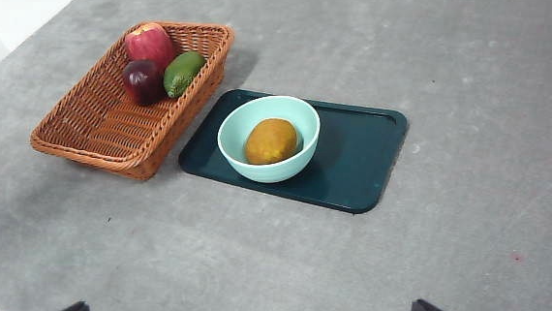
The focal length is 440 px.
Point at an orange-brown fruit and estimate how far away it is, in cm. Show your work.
Location: (271, 139)
Edge pixels: (245, 143), (298, 139)
Size in pixels = √((298 − 245)² + (143 − 139)²) = 53 px
Real size ≈ 6.4 cm
Depth = focal length × real size / size in pixels = 440 × 6.4 / 53 = 53.1 cm
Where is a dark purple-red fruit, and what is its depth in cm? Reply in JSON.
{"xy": [140, 80], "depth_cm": 62.3}
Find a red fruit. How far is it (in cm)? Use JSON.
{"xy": [152, 45], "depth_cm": 65.6}
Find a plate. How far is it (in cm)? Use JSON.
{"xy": [358, 164], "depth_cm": 52.0}
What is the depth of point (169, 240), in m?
0.512
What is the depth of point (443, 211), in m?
0.462
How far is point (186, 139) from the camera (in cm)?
61.8
